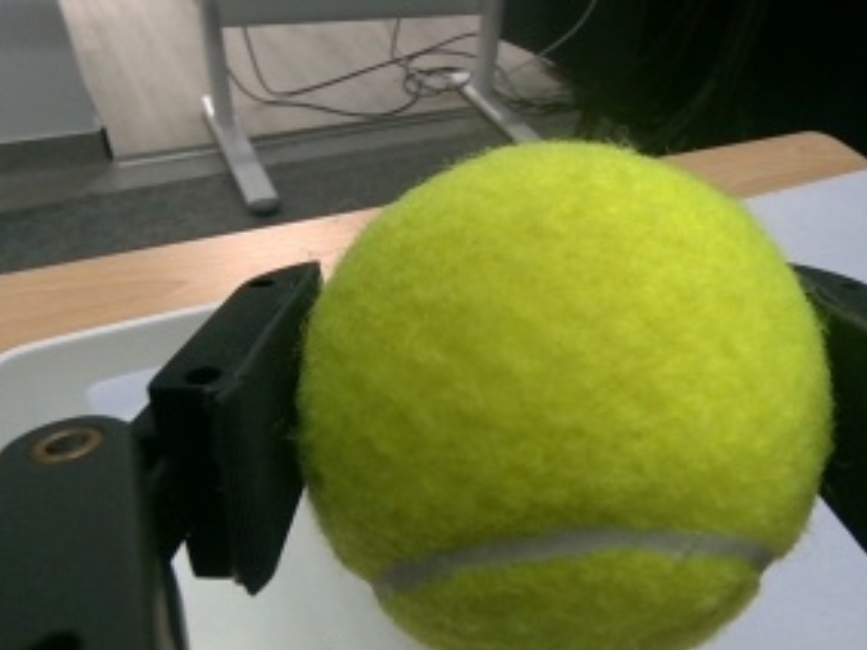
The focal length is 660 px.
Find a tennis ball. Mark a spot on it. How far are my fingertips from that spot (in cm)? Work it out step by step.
Where the fingertips would meet: at (532, 337), depth: about 10.8 cm
Tennis ball: at (563, 395), depth: about 5.2 cm
Forward = object depth - fingertip depth = 5.2 - 10.8 = -5.6 cm
Right of the fingertips: about 0.0 cm
Down from the fingertips: about 0.7 cm
Total distance = sqrt(forward^2 + right^2 + down^2) = sqrt((-5.6)^2 + 0.0^2 + 0.7^2) = 5.6 cm
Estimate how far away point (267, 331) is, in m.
0.08
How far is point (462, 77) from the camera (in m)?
2.24
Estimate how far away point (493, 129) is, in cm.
206.3
